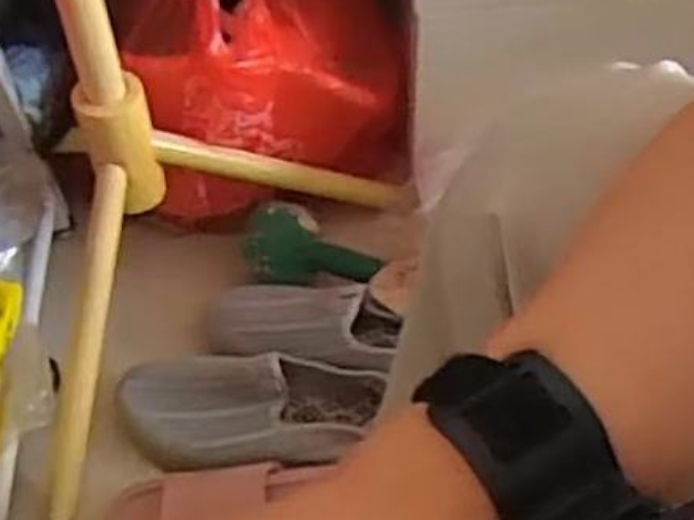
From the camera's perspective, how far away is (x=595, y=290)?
11.34 inches

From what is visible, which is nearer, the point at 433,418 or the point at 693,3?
the point at 433,418

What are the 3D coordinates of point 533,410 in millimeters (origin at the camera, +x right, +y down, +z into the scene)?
(48, 38, 266)

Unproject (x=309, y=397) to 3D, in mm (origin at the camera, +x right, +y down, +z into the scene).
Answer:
(-31, 112, 834)

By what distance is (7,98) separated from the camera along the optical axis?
0.837 meters

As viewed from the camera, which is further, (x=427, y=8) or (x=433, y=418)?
(x=427, y=8)

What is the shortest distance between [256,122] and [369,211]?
168 millimetres

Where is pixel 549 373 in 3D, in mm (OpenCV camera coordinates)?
(53, 30, 273)

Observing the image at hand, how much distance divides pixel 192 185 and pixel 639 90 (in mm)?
587

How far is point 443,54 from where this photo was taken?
2.748ft

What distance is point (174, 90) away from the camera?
837mm

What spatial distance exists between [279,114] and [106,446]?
12.38 inches

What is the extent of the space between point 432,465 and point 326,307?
58.0 cm

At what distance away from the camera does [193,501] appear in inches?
31.53

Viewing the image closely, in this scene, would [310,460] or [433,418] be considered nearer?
[433,418]

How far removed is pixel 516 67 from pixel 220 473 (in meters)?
0.408

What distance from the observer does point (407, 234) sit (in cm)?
92.6

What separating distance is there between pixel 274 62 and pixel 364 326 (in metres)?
0.234

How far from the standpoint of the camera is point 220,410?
2.716 feet

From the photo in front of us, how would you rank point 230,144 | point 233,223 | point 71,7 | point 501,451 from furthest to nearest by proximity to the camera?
1. point 233,223
2. point 230,144
3. point 71,7
4. point 501,451

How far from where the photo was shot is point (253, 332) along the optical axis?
2.818 ft

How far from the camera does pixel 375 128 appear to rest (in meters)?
0.929

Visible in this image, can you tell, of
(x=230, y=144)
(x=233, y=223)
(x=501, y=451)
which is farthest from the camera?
(x=233, y=223)
